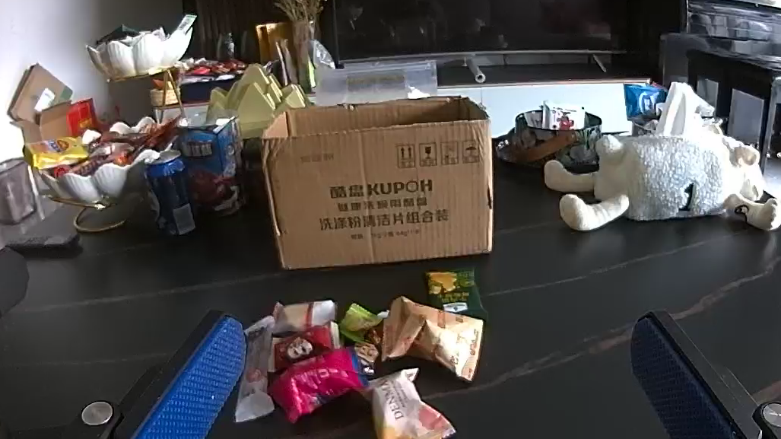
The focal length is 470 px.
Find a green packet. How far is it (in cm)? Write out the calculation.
Pixel: (454, 289)
Endpoints: (430, 296), (479, 294)
Size in pixels = sqrt((479 - 430)^2 + (296 - 294)^2) = 49 px
True size ≈ 4.7 cm
Distance = focal length * true size / size in pixels = 470 * 4.7 / 49 = 45.1 cm
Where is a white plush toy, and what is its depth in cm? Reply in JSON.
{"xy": [707, 173], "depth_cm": 53.8}
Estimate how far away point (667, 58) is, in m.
1.641
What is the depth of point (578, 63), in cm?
191.7
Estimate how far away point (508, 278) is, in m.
0.469
